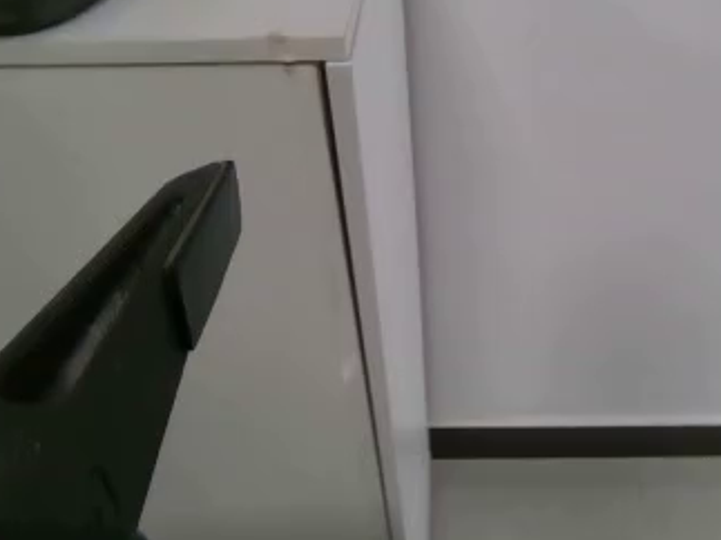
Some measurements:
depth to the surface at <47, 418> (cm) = 8
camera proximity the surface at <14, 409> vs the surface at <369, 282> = surface at <14, 409>
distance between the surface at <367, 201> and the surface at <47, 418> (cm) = 26
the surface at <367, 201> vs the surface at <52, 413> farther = surface at <367, 201>
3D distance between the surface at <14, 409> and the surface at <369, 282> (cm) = 29
